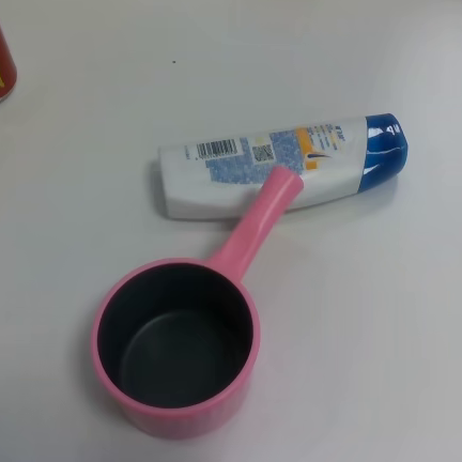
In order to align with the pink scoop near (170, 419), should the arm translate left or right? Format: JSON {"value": "left"}
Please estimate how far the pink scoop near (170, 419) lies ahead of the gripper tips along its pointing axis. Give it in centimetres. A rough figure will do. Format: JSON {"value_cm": 15}
